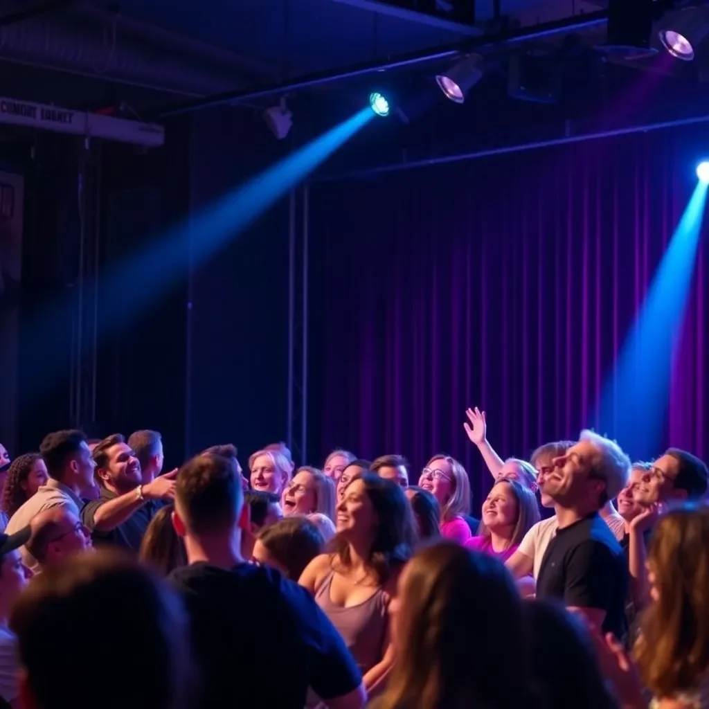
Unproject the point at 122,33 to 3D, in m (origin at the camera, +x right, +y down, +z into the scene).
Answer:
(-1.76, -2.43, 9.09)

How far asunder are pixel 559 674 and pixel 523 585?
2588 mm

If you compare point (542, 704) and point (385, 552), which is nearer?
point (542, 704)

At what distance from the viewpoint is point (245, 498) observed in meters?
4.23

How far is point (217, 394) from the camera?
1049 cm

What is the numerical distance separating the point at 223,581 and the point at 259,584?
0.26 feet

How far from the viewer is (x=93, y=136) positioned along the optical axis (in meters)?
9.73

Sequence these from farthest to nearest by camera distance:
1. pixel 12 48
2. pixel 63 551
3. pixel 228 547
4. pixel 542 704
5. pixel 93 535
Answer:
pixel 12 48, pixel 93 535, pixel 63 551, pixel 228 547, pixel 542 704

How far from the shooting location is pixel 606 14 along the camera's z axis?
254 inches

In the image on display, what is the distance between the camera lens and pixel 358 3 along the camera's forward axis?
6738mm

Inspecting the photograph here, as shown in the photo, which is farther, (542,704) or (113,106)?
(113,106)

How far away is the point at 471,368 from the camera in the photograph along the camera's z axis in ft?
34.4

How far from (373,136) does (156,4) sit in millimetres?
2493

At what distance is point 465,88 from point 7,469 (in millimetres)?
3853

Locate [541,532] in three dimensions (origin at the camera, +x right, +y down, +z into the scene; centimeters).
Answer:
(70, 66, 448)

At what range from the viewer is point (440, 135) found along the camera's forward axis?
1009 cm

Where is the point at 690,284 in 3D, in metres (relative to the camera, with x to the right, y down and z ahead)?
(2.58, -0.53, 9.18)

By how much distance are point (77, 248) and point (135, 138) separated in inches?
56.7

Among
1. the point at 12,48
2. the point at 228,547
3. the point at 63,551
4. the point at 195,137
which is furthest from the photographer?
the point at 195,137

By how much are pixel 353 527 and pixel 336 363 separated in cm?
758

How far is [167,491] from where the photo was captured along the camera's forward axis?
13.1ft

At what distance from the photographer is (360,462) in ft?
20.7

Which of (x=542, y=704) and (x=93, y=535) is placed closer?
(x=542, y=704)
